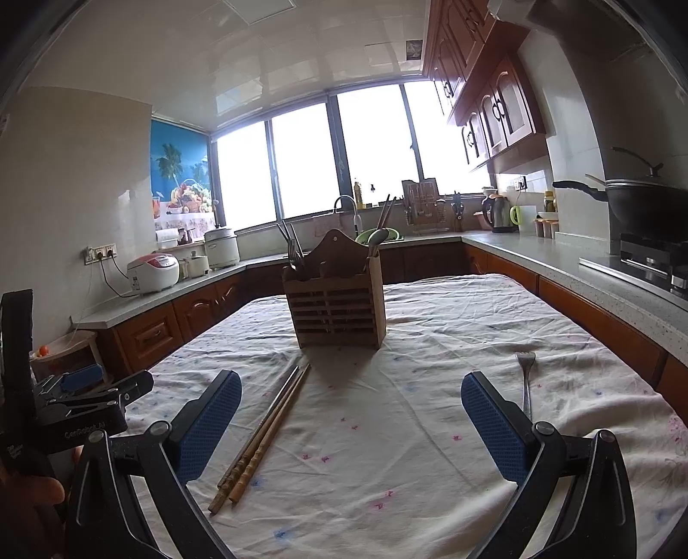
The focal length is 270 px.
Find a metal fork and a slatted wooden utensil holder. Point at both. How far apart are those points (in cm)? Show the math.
Metal fork: pixel (525, 379), depth ≈ 24.2 cm
Slatted wooden utensil holder: pixel (337, 305), depth ≈ 40.1 cm
Offset across the image ≈ 23.2 cm
Depth offset = 40.1 − 24.2 = 15.9 cm
Distance = √(offset across the image² + depth offset²) = √(23.2² + 15.9²) = 28.1 cm
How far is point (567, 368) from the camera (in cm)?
23.0
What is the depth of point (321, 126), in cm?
209.3
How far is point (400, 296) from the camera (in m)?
0.63
